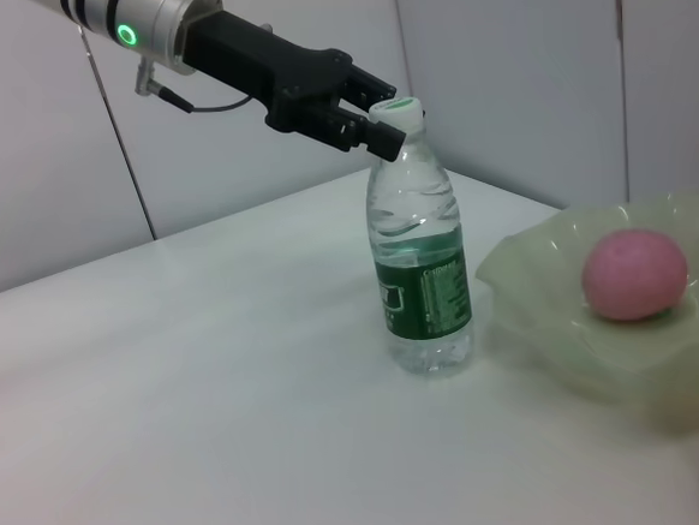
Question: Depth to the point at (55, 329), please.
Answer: Its depth is about 68.6 cm.

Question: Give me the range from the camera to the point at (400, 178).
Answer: I'd say 44.9 cm.

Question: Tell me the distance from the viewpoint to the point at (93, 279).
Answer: It's roughly 78.6 cm from the lens.

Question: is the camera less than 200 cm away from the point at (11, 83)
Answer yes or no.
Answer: yes

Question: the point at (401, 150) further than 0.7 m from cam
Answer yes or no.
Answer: no

